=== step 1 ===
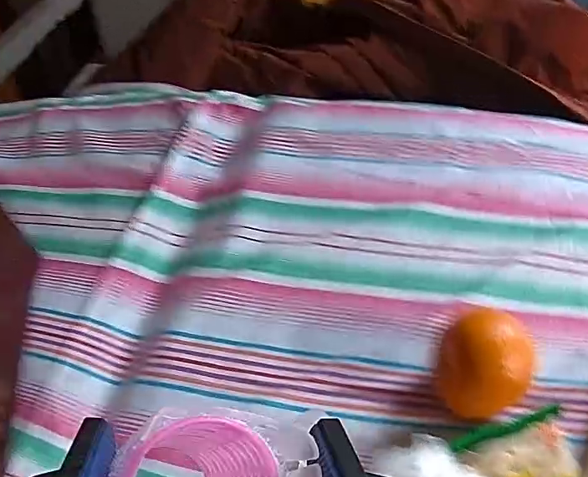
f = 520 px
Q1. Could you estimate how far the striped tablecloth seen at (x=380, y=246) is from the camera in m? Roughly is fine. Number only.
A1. 0.30

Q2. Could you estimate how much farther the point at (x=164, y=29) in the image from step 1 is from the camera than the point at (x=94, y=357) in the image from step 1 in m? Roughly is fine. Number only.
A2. 0.27

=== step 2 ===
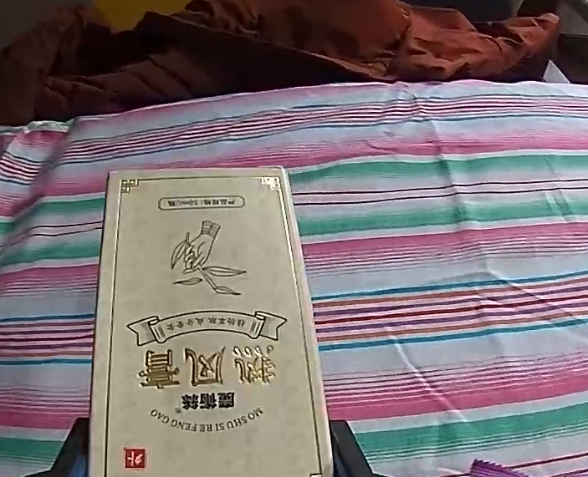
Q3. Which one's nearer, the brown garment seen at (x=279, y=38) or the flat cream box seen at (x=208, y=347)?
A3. flat cream box

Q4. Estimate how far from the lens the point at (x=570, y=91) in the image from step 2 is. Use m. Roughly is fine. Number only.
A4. 0.40

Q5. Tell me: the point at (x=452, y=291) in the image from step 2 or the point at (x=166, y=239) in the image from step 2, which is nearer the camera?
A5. point at (x=166, y=239) in the image from step 2

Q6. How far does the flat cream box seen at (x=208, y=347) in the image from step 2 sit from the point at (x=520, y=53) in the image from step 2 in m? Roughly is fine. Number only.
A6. 0.54

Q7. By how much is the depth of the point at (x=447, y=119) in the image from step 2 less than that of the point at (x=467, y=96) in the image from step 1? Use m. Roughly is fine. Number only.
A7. 0.06

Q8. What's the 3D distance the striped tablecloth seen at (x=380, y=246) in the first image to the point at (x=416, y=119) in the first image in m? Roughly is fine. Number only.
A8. 0.13

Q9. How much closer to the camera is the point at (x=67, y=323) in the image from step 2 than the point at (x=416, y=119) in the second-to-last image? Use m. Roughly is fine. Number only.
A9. 0.11

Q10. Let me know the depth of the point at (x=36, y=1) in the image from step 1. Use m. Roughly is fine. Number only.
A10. 1.25

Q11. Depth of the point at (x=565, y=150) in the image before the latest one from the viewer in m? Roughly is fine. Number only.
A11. 0.34

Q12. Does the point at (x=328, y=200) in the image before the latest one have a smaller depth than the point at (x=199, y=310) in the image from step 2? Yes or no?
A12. no

